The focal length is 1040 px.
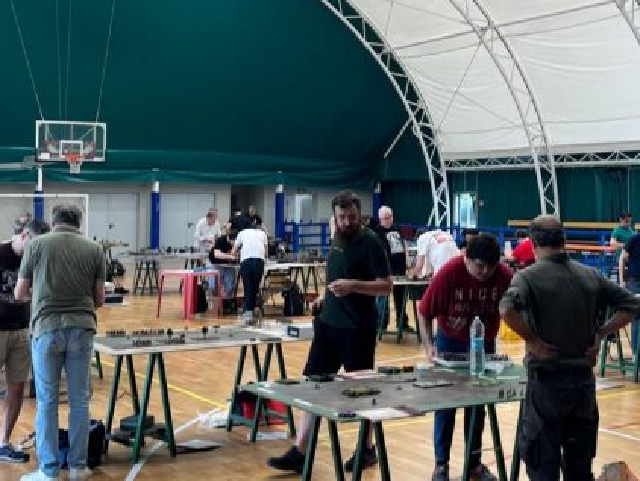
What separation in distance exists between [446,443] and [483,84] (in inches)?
719

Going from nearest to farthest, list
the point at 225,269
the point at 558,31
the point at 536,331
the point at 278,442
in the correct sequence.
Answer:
1. the point at 536,331
2. the point at 278,442
3. the point at 225,269
4. the point at 558,31

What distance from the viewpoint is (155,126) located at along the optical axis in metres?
24.8

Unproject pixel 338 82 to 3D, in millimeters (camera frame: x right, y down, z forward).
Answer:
(471, -3910, 25594)

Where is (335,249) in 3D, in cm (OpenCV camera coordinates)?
(10, 5, 623)

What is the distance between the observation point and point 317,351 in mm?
6434

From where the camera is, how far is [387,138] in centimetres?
2770

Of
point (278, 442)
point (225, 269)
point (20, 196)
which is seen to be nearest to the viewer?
point (278, 442)

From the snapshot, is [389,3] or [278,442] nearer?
[278,442]

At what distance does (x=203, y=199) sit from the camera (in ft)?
88.0

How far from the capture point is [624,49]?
19.5 metres

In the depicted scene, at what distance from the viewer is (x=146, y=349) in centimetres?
714

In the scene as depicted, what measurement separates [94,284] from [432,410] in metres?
2.60

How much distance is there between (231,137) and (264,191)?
232 centimetres

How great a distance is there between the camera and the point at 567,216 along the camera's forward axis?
23.6 m

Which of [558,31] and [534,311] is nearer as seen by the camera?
[534,311]

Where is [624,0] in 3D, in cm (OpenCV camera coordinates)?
(552, -435, 1811)

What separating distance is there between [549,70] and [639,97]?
2199mm

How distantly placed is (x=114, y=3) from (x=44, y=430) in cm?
1739

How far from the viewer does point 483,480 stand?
6.35 m

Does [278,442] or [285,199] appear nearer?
[278,442]

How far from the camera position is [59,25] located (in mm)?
22392

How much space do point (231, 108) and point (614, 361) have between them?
15.9 metres
